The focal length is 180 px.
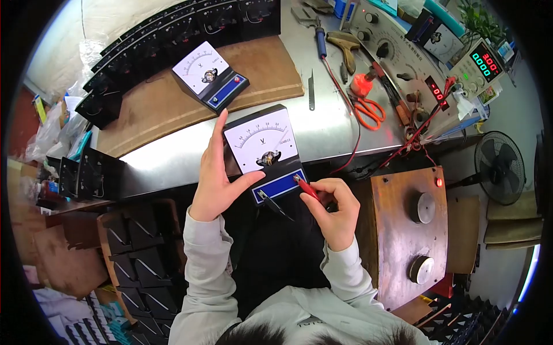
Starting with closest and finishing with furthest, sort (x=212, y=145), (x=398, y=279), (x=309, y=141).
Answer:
(x=212, y=145) → (x=309, y=141) → (x=398, y=279)

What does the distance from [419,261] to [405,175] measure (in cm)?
28.6

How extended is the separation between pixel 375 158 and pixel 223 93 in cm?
48.6

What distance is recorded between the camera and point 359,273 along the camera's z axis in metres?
0.280

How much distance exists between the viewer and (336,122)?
32.6cm

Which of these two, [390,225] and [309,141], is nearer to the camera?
[309,141]

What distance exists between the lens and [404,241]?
396mm

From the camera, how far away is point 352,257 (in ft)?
0.877

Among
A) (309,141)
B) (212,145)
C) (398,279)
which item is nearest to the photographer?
(212,145)

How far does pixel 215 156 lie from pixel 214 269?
0.196m

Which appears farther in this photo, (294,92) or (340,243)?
(294,92)

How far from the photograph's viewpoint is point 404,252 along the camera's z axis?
390 millimetres

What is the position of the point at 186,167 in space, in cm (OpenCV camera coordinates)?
(-17.2, -1.3, 30.0)

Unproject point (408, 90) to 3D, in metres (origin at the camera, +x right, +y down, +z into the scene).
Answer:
(0.316, -0.206, 0.305)

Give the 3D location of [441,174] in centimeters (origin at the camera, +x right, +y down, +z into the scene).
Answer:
(60.0, -0.3, 44.3)

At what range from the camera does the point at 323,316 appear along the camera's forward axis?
0.223 metres

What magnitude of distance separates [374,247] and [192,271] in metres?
0.443

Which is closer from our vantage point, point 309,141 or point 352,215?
point 352,215

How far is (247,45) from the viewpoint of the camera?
36.6 cm

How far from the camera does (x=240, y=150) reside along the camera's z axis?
247 mm

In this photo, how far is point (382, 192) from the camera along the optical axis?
1.368 feet

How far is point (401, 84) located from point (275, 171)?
0.387 metres

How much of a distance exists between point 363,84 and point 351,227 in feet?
0.955
